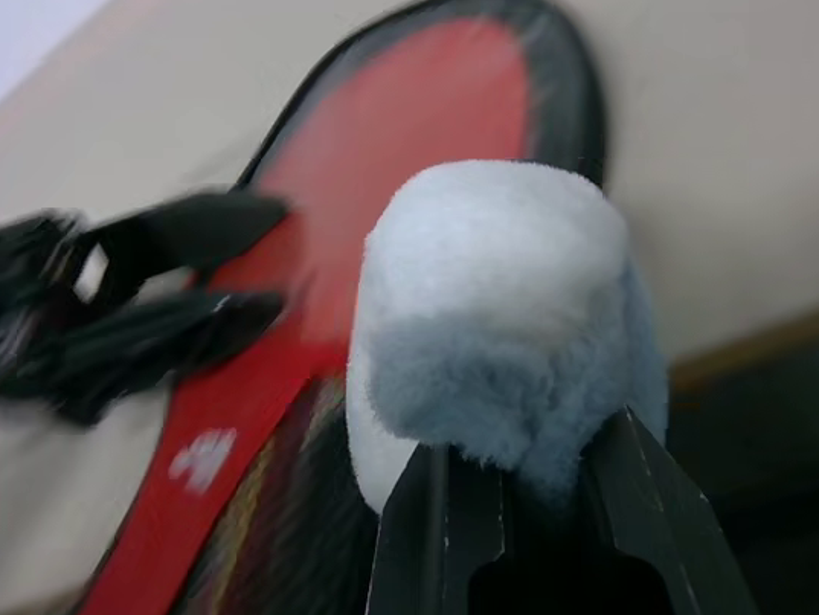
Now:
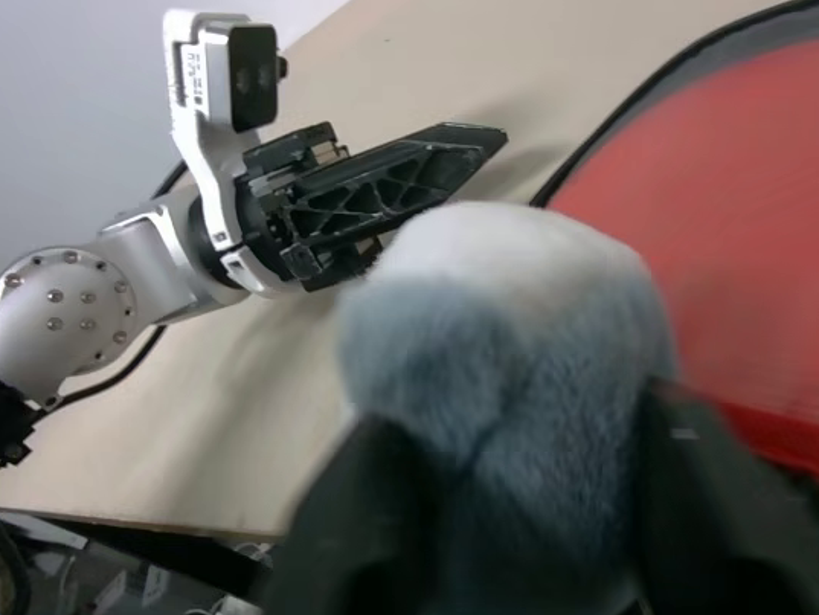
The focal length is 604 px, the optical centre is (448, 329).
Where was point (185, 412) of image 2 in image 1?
out of view
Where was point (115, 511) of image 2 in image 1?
out of view
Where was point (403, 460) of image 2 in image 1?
on the gripper
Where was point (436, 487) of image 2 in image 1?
on the gripper
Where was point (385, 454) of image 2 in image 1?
on the gripper
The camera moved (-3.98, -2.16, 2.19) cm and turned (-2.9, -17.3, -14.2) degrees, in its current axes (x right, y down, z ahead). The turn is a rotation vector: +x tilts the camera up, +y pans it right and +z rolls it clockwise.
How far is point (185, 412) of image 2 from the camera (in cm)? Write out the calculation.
Match in image 1: out of view, so can't triangulate
Depth ≈ 38.5 cm
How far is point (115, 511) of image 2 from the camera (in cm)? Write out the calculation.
Match in image 1: out of view, so can't triangulate
Depth ≈ 36.6 cm
